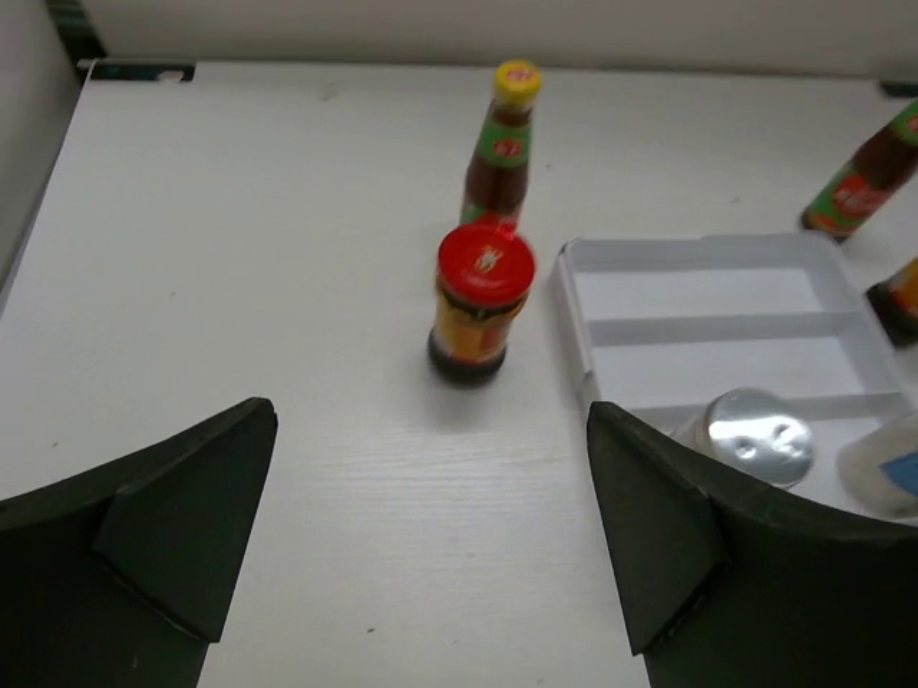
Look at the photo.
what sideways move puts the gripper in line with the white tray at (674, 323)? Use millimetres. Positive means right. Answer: 201
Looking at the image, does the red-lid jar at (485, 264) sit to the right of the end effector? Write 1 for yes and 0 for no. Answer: 1
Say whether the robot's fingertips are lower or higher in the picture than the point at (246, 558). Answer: higher
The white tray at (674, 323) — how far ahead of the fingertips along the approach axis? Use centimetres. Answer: 24.7
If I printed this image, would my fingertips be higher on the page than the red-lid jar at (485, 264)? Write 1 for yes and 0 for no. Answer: 0
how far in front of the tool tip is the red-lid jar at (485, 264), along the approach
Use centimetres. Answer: 19.4
